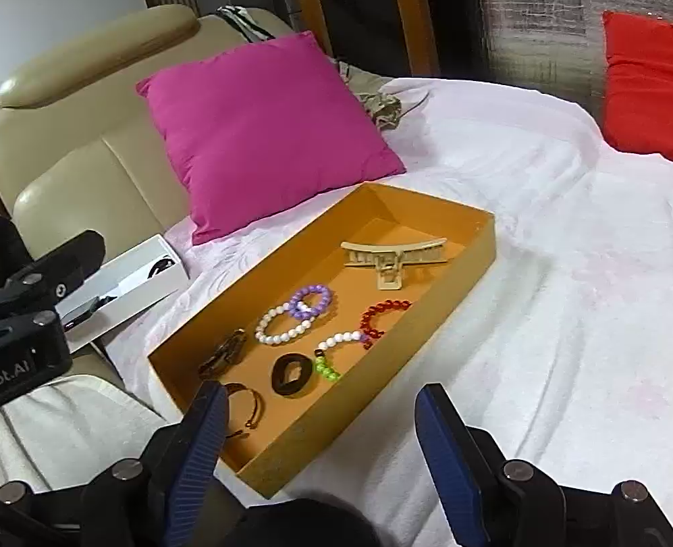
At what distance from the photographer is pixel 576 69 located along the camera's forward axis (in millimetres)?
906

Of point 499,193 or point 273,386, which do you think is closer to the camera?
point 273,386

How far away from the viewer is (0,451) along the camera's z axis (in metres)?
0.365

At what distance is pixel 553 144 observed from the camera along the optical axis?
0.638 meters

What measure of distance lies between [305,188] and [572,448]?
0.562 meters

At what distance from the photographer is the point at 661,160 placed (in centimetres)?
60.3

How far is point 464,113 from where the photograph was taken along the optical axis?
2.478 feet

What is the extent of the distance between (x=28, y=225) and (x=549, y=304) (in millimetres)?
848

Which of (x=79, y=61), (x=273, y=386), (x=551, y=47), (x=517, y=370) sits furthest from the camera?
(x=551, y=47)

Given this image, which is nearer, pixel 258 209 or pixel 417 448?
pixel 417 448

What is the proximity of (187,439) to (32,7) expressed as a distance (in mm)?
4540

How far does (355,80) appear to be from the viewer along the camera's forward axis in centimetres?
100.5

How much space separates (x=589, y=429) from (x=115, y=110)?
0.948 meters

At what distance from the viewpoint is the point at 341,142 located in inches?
27.59

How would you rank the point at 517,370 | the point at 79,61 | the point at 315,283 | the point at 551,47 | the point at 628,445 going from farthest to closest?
the point at 551,47, the point at 79,61, the point at 315,283, the point at 517,370, the point at 628,445

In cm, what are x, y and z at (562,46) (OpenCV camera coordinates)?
(62.4, -61.8, 89.0)

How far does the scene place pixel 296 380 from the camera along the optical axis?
0.398m

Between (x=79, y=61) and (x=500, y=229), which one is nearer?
(x=500, y=229)

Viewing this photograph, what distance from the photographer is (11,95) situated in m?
0.621

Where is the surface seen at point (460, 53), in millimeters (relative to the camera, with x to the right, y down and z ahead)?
(368, -641, 1056)

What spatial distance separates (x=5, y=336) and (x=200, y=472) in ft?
0.230

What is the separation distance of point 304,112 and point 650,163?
2.146ft

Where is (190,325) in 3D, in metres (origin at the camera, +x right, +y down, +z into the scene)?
(-0.163, 0.058, 0.441)
